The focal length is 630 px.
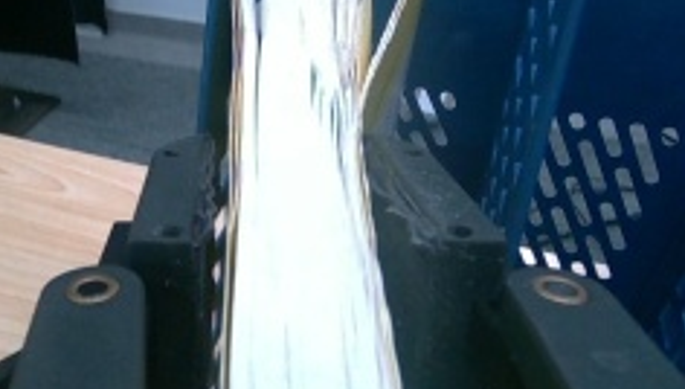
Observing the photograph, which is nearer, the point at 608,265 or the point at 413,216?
the point at 413,216

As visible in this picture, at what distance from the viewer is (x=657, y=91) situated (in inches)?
9.95

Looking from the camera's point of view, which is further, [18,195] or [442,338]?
[18,195]

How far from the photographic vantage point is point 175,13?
1.831 metres

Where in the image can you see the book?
[312, 239]

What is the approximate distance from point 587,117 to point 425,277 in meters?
0.209

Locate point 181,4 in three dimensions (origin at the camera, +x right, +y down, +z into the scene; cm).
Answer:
(-48.1, -56.9, 180.6)

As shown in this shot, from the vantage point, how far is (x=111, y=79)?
66.94 inches

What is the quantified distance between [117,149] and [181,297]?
149.5cm

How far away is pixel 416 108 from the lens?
10.77 inches

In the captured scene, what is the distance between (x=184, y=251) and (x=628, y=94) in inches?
8.86

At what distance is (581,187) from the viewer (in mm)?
287

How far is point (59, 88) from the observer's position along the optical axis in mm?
1646

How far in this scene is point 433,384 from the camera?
0.082 m

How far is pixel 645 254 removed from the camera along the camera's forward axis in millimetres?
298

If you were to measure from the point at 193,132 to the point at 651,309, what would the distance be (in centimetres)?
136.0

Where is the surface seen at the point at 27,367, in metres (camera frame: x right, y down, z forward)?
(-0.029, 0.016, 0.055)

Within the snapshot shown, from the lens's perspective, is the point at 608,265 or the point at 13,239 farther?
the point at 13,239
